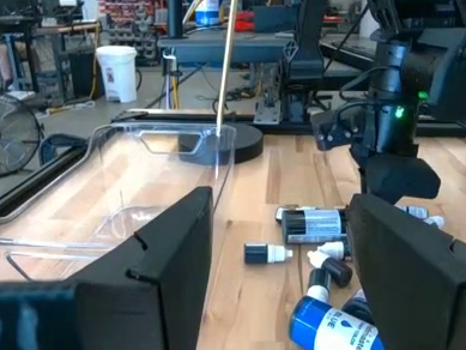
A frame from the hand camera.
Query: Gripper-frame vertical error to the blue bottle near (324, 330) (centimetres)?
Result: down by 15.5
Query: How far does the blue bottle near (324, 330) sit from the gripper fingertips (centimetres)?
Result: 19.1
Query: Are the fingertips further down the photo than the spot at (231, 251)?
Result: no
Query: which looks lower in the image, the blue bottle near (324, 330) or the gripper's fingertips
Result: the blue bottle near (324, 330)
